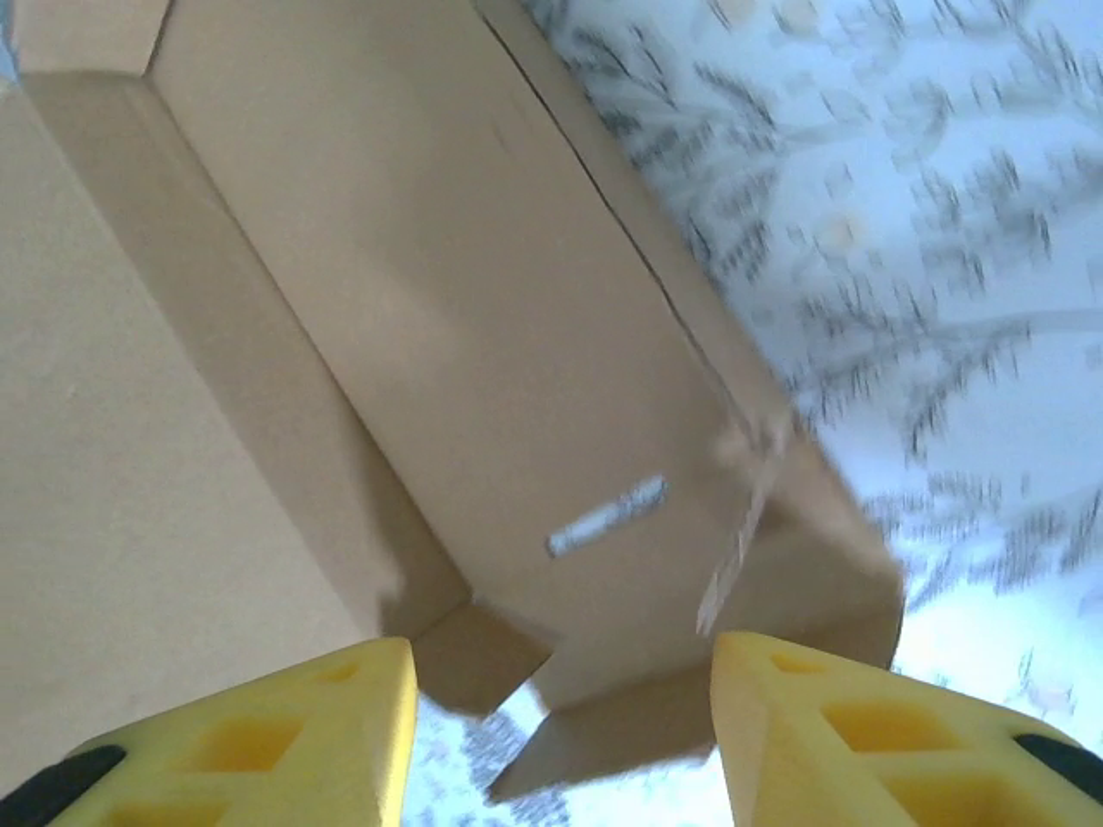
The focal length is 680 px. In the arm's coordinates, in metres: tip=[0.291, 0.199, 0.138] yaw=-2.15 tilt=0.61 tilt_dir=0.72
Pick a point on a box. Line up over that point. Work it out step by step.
Box: pixel (316, 219)
Spot straight below the gripper: (798, 434)
Error right in the image: about -0.176 m
Error up in the image: about 0.061 m
Image right, in the arm's axes = (cos(yaw), sin(yaw)) = (cos(-2.15), sin(-2.15)) = (-0.547, -0.837)
Image up, in the arm's axes = (-sin(yaw), cos(yaw)) = (0.837, -0.547)
Move = error right * image right + error up * image up = -0.176 * (-0.547, -0.837) + 0.061 * (0.837, -0.547) = (0.147, 0.114) m
New position = tip + move = (0.291, 0.199) + (0.147, 0.114) = (0.438, 0.313) m
Length of the move = sqrt(0.147^2 + 0.114^2) = 0.186 m
Lined up already (within 0.02 m)? 0.186 >= 0.02, so no
